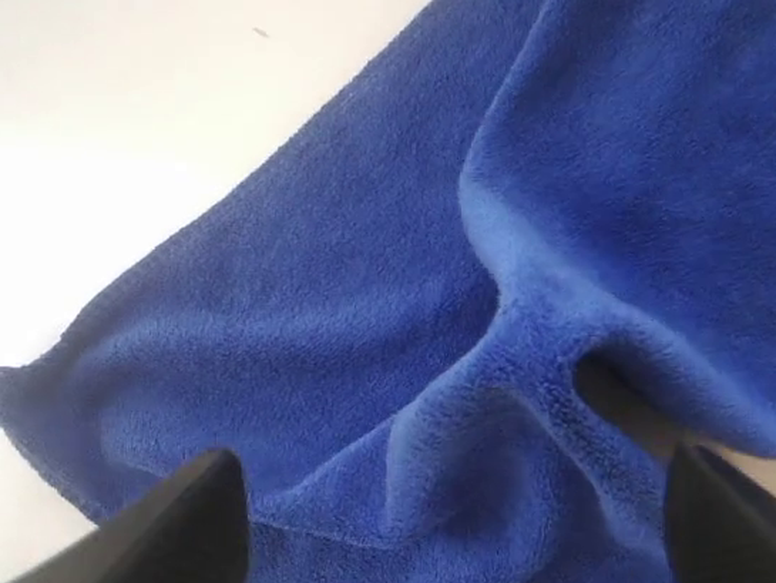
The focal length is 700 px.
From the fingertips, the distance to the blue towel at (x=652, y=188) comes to 118 millimetres.
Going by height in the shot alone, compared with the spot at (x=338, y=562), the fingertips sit higher.
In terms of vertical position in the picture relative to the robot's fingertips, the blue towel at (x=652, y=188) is further up.
